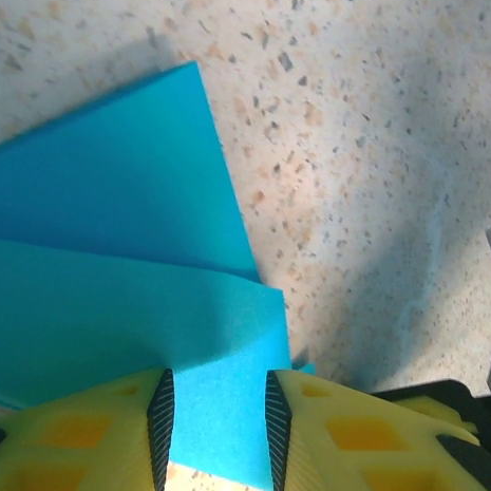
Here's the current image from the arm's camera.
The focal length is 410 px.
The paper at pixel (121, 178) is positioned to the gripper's left.
